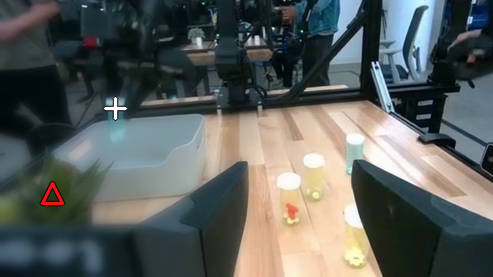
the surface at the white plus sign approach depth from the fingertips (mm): 272
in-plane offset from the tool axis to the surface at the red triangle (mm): left 237 and down 104
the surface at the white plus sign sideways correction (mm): left 236
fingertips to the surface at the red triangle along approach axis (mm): 140
